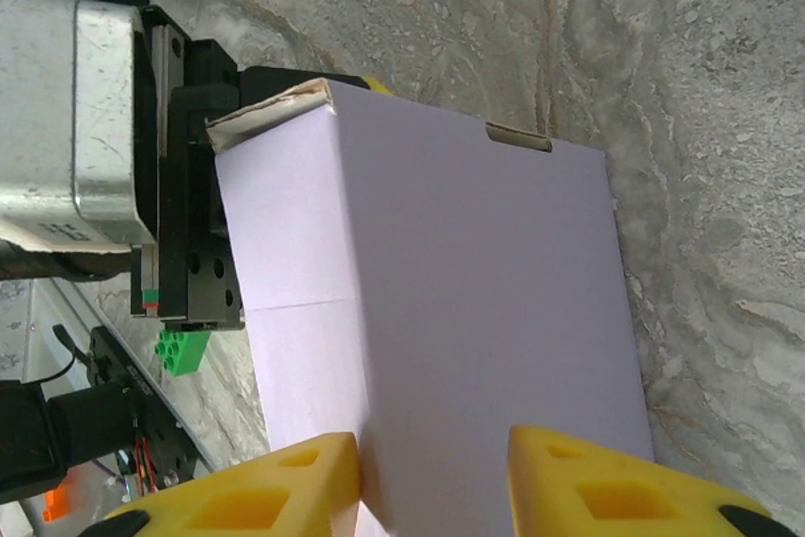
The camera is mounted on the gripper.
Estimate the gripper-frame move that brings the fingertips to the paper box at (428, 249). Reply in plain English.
To get to the paper box at (428, 249): 0.001 m left, 0.026 m up and 0.032 m forward.
